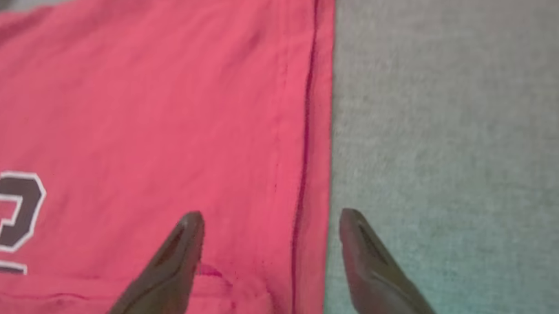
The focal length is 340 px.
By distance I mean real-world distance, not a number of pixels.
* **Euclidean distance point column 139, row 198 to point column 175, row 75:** 6.7 centimetres
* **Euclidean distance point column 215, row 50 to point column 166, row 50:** 3.0 centimetres
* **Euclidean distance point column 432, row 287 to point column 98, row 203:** 15.2 centimetres
